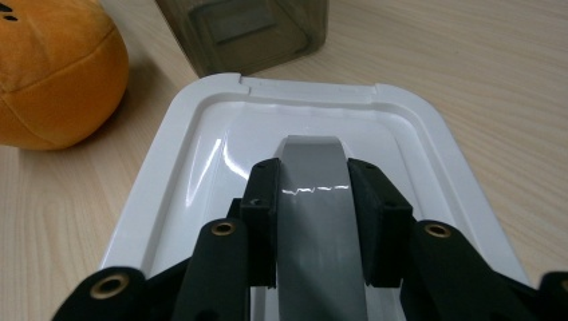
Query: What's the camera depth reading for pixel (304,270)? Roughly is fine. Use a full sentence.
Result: The depth of pixel (304,270) is 3 in.
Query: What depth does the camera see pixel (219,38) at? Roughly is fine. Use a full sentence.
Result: The distance from the camera to pixel (219,38) is 9 in.
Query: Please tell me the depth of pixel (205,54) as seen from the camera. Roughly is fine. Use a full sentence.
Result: Pixel (205,54) is at a depth of 9 in.
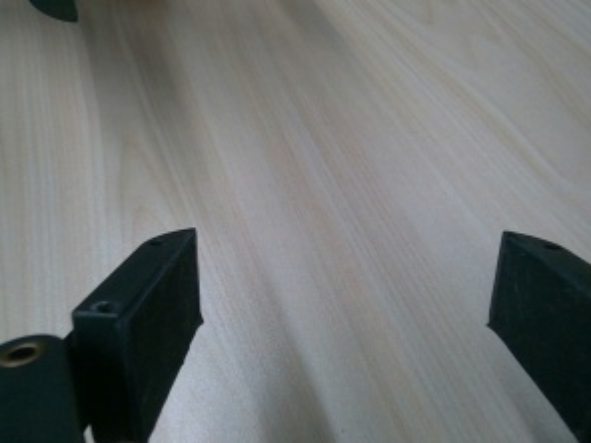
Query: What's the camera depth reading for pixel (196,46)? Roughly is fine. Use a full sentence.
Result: The depth of pixel (196,46) is 9 in.
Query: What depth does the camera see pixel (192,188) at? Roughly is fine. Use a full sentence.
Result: The distance from the camera to pixel (192,188) is 7 in.
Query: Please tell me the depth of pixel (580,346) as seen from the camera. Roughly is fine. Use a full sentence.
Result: Pixel (580,346) is at a depth of 3 in.
